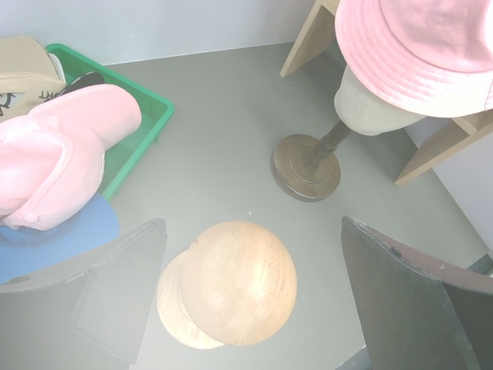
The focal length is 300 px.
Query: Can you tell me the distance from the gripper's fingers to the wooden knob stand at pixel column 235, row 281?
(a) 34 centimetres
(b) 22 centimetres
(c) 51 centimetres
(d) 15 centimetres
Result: (d)
